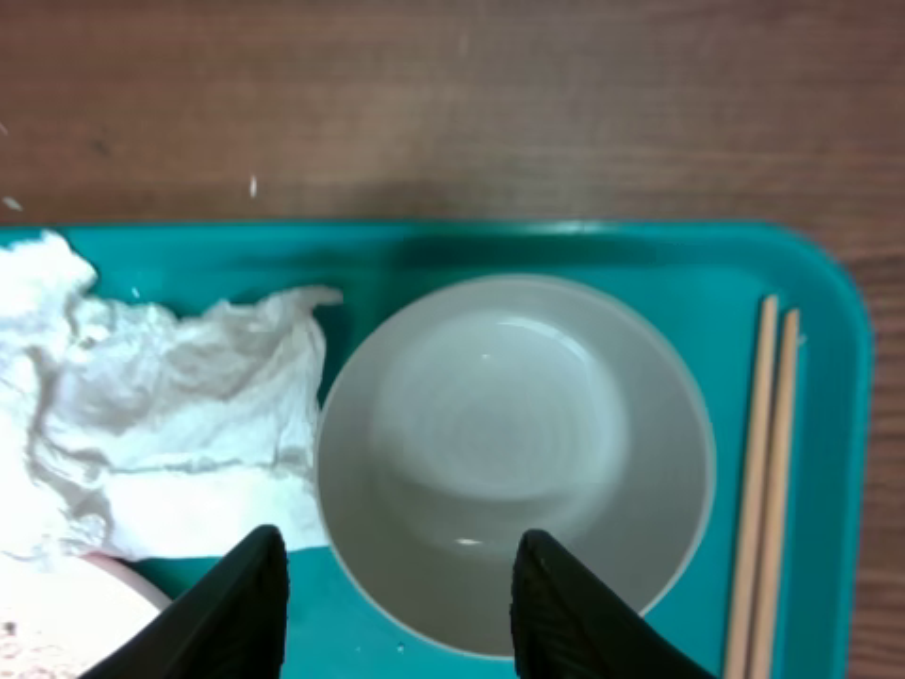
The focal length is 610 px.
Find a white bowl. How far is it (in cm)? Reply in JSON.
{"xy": [513, 423], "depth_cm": 23.0}
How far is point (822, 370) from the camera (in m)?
0.217
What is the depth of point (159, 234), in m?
0.220
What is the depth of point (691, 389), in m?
0.179
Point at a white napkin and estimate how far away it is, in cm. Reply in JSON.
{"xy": [108, 427], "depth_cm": 20.1}
